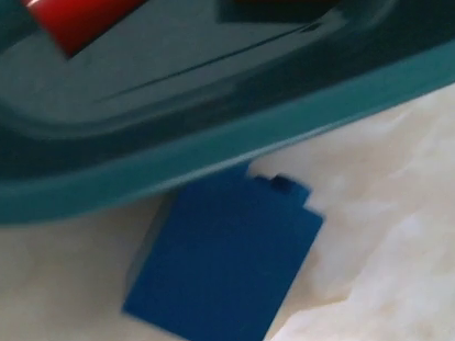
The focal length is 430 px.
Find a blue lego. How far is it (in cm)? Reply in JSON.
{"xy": [220, 261], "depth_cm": 9.3}
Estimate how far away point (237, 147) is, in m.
0.055
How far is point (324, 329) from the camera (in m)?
0.131
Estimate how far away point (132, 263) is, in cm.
12.3
